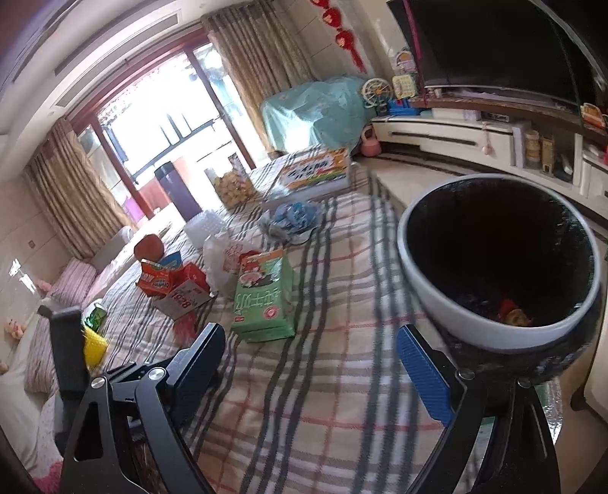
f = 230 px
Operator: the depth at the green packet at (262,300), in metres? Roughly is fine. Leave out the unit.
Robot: 0.20
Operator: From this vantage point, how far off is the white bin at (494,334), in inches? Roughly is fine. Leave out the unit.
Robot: 4
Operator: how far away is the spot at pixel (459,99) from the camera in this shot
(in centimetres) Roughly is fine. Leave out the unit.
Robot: 86
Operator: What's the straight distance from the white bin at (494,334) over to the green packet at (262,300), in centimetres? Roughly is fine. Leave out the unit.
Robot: 18
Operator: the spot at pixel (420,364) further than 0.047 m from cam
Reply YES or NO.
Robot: YES
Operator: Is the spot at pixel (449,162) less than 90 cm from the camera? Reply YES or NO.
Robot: NO
